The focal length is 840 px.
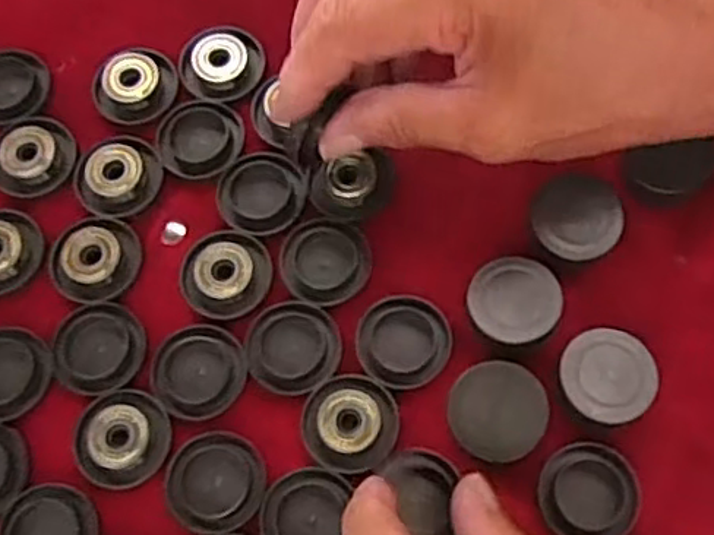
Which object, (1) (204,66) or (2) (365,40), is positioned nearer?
(2) (365,40)

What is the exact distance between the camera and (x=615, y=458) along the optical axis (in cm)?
28.0

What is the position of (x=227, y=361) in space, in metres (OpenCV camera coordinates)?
(-0.045, 0.033, 0.300)

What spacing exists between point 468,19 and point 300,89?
60 millimetres

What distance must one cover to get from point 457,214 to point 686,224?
0.278 ft

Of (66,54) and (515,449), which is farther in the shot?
(66,54)

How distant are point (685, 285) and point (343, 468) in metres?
0.139

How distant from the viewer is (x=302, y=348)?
0.300 meters

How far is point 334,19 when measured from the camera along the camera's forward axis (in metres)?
0.242

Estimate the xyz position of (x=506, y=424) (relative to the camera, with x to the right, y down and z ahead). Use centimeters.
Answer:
(4.9, 5.2, 27.4)

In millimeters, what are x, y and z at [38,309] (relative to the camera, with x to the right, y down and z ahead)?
(-115, 15, 312)

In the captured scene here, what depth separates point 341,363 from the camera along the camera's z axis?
297 mm

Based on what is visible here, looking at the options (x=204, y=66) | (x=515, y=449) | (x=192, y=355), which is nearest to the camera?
(x=515, y=449)

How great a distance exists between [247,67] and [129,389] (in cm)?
13.3

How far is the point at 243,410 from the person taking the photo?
0.296 m

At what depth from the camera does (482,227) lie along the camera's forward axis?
0.303 meters

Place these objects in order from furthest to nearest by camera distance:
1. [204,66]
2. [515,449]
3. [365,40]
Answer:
[204,66], [515,449], [365,40]

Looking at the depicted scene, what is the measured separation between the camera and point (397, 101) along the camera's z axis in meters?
0.273

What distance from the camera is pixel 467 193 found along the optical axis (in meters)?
0.307

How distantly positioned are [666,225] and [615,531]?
0.363 ft

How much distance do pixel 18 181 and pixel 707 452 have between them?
0.885 ft

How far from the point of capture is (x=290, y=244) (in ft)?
1.023

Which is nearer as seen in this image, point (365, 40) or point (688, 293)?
point (365, 40)
